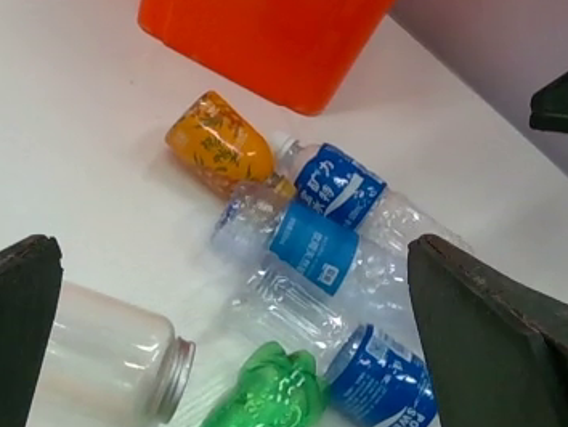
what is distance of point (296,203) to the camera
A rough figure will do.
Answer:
518mm.
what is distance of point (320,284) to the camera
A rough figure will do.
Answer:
496mm.
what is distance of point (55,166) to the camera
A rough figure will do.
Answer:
514mm.
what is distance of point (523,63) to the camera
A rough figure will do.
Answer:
853mm.
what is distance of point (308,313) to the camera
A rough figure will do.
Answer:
514mm.
